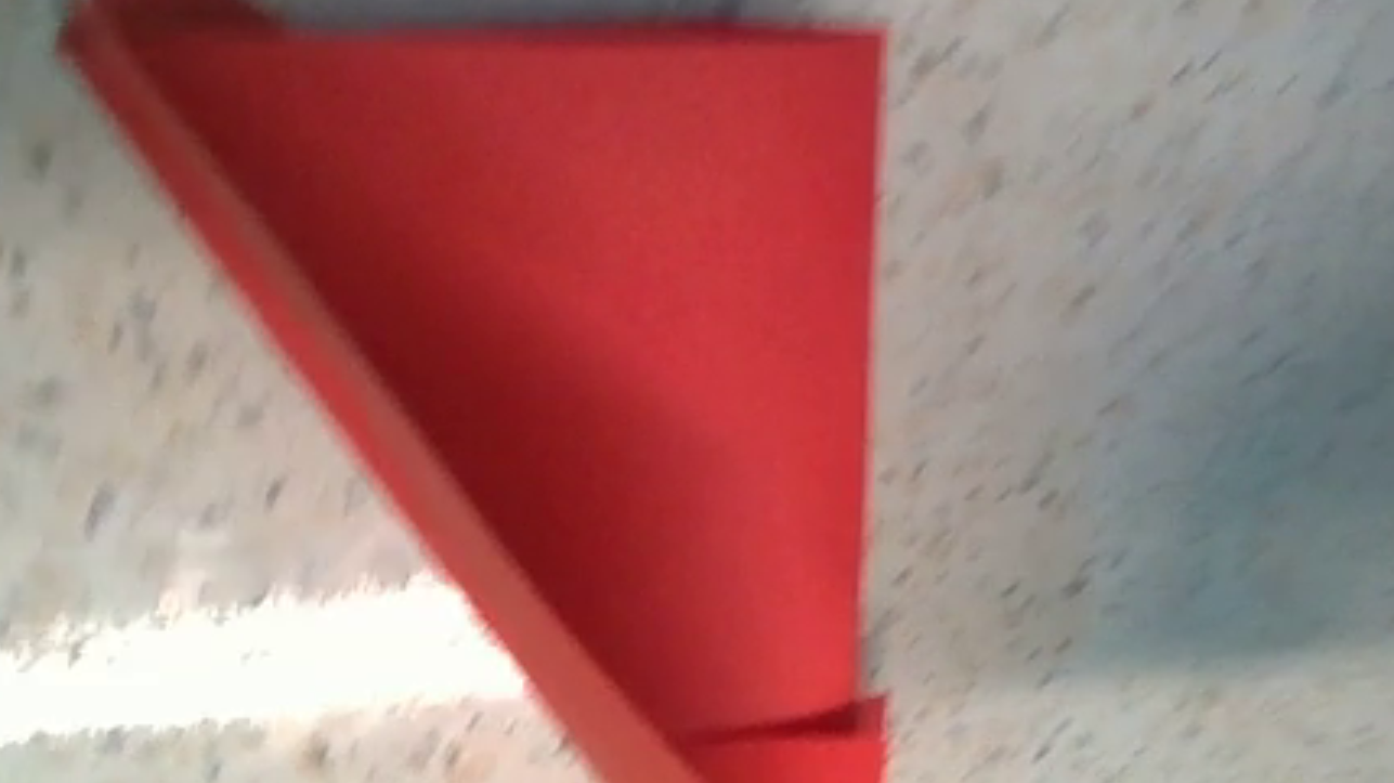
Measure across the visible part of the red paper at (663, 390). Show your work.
Real size ~ 6.6 cm
Opposite edges: (435, 554), (868, 243)
Size in pixels = sqrt((868 - 435)**2 + (554 - 243)**2) = 533 px
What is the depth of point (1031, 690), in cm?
22.8
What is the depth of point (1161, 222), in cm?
20.4
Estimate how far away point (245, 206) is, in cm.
12.5
